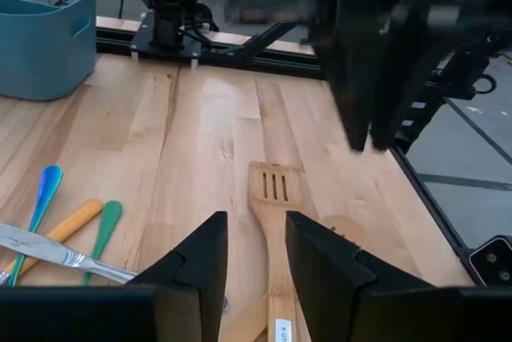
Along the approach direction, how far must the gripper still advance to reach the slotted wooden spatula @ (275, 180) (mm)? Digits only. 254
To line the hand up with the silver knife, how far left or right, and how far up or down (mm)? Digits only. Count right and down as positive. [-181, 85]
If we only count the gripper's forward direction, how far is the cutlery @ (51, 176) from the fingertips (mm)? Digits only. 185
